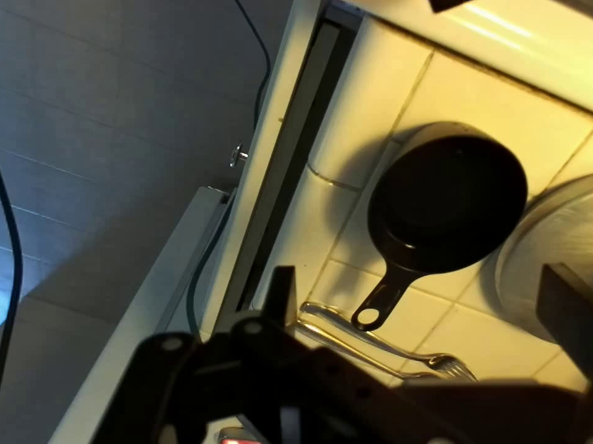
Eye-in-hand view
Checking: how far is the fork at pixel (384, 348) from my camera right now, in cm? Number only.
39.8

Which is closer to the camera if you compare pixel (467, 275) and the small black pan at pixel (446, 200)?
small black pan at pixel (446, 200)

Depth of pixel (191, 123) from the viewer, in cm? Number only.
134.9

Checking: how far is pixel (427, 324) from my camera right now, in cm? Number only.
38.0

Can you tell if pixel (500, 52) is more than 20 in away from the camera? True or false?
False

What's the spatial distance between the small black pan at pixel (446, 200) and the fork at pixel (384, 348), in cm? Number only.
17.7

